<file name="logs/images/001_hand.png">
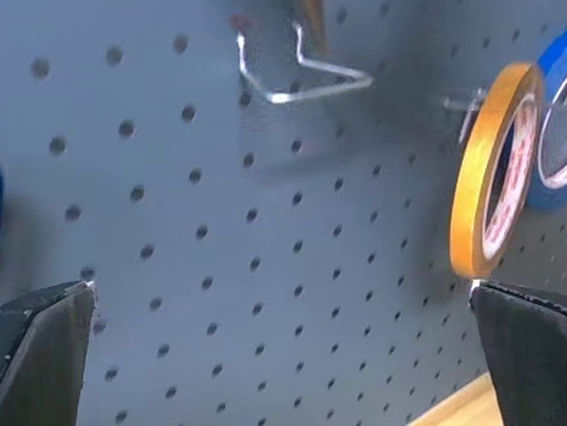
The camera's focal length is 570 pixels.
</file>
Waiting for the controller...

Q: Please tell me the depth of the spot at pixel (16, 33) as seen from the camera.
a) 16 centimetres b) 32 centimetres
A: a) 16 centimetres
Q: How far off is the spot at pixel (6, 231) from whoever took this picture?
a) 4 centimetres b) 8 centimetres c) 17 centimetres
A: c) 17 centimetres
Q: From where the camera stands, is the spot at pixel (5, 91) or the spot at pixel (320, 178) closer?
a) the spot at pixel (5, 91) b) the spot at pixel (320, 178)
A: a) the spot at pixel (5, 91)
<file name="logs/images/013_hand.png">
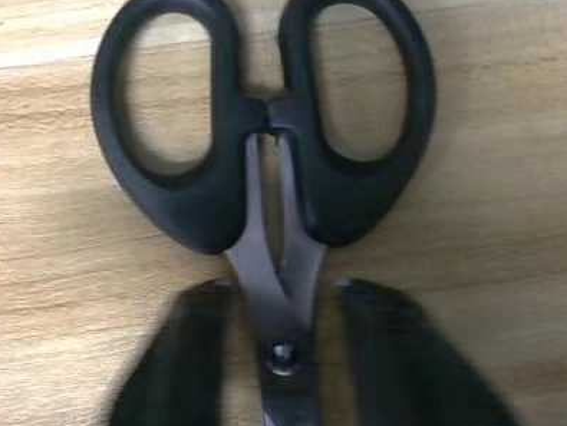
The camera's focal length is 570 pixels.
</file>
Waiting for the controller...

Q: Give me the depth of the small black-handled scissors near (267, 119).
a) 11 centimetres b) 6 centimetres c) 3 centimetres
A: a) 11 centimetres
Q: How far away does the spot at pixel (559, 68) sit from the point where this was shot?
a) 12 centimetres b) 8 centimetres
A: a) 12 centimetres
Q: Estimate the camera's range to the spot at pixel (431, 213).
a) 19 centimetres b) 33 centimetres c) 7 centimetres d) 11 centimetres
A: d) 11 centimetres
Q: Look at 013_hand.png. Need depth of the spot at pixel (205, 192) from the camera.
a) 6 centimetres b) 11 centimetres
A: b) 11 centimetres
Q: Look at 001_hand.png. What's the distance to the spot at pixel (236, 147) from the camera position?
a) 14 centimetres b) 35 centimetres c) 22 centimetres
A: c) 22 centimetres
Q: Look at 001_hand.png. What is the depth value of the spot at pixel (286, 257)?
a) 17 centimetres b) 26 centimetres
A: b) 26 centimetres
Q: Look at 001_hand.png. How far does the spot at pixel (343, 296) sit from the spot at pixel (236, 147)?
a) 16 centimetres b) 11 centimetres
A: b) 11 centimetres
